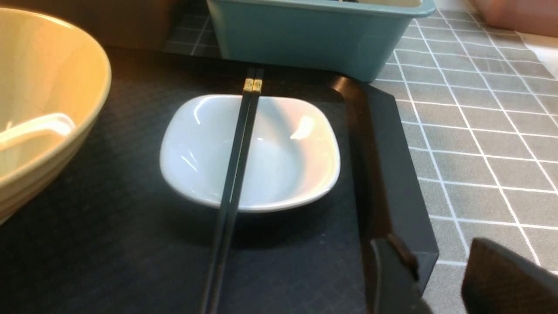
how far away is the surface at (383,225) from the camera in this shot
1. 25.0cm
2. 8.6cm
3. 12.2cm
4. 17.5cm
1
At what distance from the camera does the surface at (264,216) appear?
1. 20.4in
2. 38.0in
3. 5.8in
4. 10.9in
4
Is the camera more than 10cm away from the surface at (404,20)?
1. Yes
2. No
1
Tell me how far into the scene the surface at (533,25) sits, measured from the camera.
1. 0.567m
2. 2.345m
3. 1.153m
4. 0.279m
1
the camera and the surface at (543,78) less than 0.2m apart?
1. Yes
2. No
2
